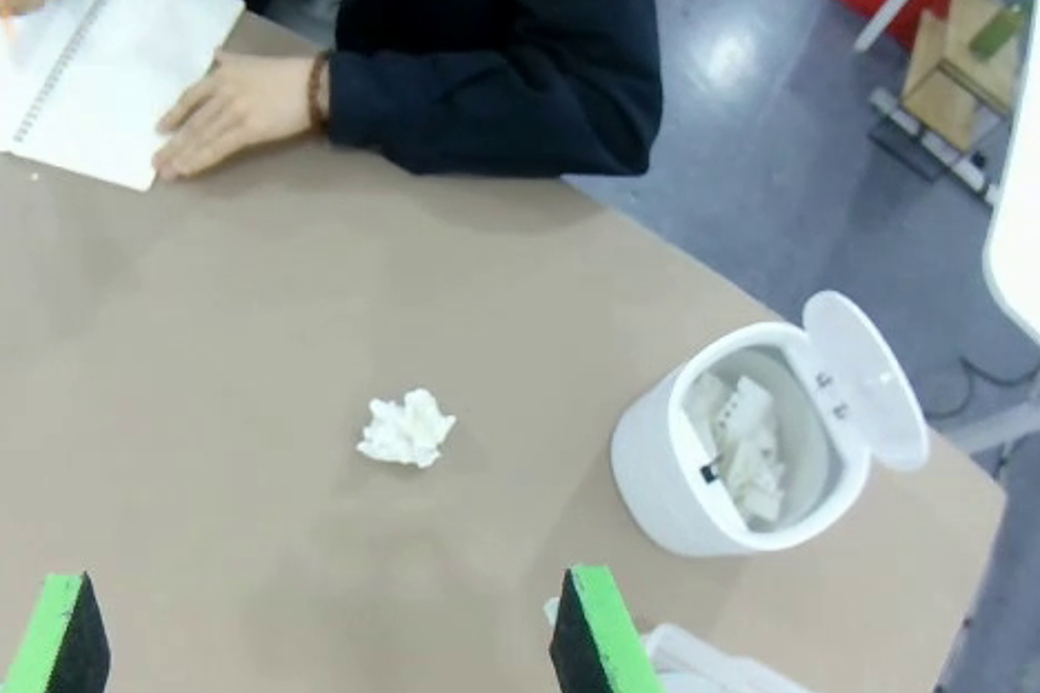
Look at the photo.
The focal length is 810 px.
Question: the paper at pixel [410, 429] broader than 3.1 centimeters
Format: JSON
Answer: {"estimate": true}

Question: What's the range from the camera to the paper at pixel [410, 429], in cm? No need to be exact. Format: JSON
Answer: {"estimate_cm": 59}

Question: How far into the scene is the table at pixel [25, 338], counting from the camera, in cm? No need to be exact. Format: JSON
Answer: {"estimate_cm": 61}

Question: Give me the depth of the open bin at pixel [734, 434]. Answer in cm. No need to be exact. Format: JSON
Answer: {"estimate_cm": 53}

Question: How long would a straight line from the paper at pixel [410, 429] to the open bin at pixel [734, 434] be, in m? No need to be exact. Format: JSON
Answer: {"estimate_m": 0.23}

